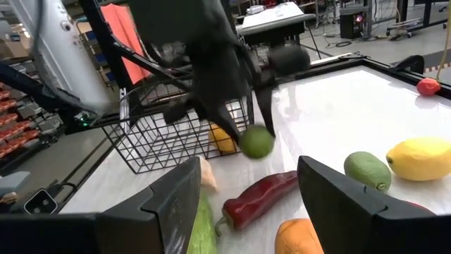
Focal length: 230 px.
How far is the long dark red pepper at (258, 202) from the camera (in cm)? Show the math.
Actual size ≈ 3.5 cm
Edges: (249, 187), (265, 212)
Apparent size = √((265 − 249)² + (212 − 187)²) = 30 px
Depth = focal length × actual size ÷ apparent size = 230 × 3.5 ÷ 30 = 26.8 cm
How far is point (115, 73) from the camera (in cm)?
68.9
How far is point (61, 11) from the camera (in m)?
3.33
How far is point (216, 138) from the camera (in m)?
0.42
